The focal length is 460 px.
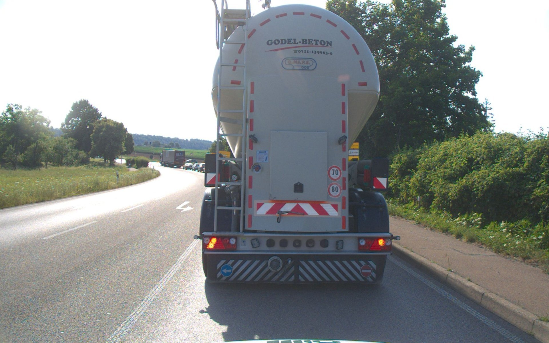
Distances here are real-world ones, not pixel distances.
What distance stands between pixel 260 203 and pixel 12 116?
80.7 m

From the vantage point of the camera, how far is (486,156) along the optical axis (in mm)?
11399

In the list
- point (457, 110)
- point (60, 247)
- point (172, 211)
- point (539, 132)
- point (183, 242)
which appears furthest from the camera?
point (457, 110)

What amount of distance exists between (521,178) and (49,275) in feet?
30.2

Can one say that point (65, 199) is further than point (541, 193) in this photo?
Yes

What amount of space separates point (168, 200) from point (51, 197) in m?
5.03

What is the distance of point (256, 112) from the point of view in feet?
20.1

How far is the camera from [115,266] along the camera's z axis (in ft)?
23.3

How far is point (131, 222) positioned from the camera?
498 inches

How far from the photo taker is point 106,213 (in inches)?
578

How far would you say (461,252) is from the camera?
8110 mm

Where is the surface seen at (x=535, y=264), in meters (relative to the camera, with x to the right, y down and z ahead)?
(4.05, 1.43, 7.26)

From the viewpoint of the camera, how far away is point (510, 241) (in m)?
8.10

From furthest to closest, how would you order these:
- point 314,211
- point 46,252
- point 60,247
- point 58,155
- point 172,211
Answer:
point 58,155
point 172,211
point 60,247
point 46,252
point 314,211

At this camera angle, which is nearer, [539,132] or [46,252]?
[46,252]

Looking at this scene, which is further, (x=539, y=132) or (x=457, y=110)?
(x=457, y=110)

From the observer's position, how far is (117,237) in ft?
33.3

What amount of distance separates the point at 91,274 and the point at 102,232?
4361 millimetres

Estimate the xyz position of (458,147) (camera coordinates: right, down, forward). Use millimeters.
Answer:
(5462, -629, 14029)

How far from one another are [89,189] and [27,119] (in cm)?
5663

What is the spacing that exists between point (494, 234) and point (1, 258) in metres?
8.82

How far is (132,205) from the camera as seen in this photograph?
1792cm

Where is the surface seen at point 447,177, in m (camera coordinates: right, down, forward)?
(4.81, 0.25, 13.20)
